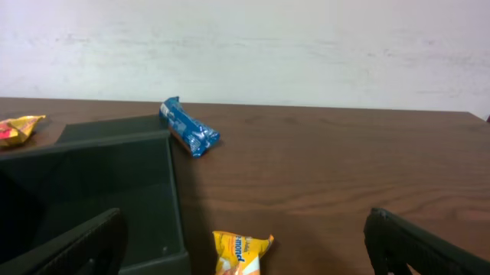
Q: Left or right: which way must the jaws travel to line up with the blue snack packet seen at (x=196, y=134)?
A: Left
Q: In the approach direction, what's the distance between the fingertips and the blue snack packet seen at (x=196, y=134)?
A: 31.6 centimeters
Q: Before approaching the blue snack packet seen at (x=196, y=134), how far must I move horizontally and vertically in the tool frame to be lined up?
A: 8.1 centimeters left, 10.1 centimeters down
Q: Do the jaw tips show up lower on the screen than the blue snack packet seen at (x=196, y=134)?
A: Yes
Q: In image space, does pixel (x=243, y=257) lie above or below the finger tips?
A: Below
